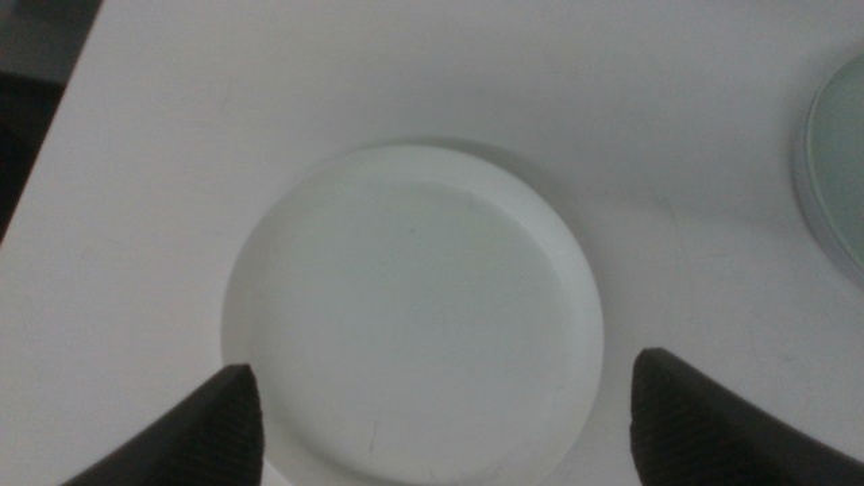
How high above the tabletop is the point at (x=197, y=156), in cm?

0.0

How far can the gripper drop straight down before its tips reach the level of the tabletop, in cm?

18.3

